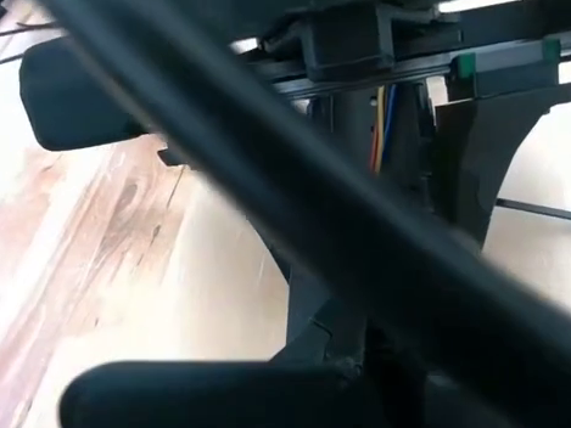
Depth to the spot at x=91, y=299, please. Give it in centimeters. 19.0 centimeters.
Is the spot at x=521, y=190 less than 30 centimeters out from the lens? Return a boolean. True
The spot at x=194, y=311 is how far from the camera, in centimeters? 17.1 centimeters.
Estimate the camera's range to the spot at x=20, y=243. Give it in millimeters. 220 millimeters.
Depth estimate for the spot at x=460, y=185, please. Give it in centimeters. 11.4 centimeters.
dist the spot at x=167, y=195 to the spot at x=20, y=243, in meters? 0.084 meters.
